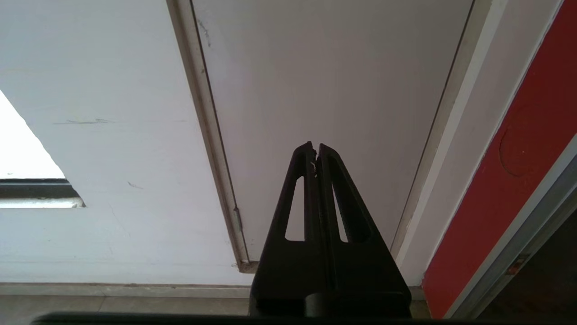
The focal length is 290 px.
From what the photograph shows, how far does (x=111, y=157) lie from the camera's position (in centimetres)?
70.9

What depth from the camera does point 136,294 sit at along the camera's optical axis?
1.134 metres

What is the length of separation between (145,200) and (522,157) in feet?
2.918

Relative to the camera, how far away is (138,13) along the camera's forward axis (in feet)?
1.642

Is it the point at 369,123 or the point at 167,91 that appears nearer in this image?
the point at 167,91

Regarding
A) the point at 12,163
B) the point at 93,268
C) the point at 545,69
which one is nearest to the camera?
the point at 545,69

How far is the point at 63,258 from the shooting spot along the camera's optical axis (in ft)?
3.348

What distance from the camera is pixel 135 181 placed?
76.1 cm

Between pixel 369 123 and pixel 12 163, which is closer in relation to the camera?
pixel 369 123

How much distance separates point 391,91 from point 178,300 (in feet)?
3.554

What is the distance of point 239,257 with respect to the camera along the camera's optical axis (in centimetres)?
100.8

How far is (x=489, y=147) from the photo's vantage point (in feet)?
2.110

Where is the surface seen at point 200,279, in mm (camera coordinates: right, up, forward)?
(-335, -428, 1078)

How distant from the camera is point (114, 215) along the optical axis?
0.855m

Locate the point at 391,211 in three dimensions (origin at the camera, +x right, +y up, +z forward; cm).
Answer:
(29.8, -13.7, 85.4)

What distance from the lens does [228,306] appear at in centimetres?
111.3

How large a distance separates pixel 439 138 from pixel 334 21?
369 mm

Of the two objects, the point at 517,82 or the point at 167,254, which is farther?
the point at 167,254

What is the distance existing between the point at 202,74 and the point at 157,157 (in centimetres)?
24.5

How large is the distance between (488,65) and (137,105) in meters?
0.699

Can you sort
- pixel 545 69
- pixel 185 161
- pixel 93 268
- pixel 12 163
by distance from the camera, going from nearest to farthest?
pixel 545 69 → pixel 185 161 → pixel 12 163 → pixel 93 268

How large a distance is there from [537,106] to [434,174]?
10.25 inches

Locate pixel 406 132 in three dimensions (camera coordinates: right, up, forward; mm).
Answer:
(270, 74, 677)
